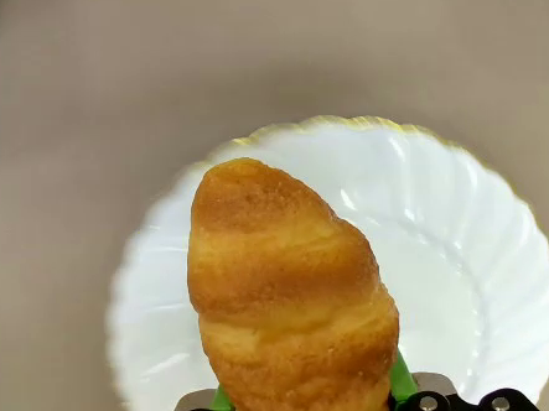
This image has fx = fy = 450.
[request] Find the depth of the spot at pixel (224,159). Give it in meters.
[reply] It's 0.172 m away.
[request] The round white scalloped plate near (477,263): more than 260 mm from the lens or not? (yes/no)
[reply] no
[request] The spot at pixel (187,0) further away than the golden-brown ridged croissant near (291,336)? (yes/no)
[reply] yes
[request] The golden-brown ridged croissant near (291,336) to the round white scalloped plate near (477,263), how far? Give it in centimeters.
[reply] Looks like 11.5 cm.
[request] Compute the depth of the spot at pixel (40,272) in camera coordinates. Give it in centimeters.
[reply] Looks like 19.8 cm.
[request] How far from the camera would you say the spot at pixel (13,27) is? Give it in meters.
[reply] Somewhere near 0.168 m.
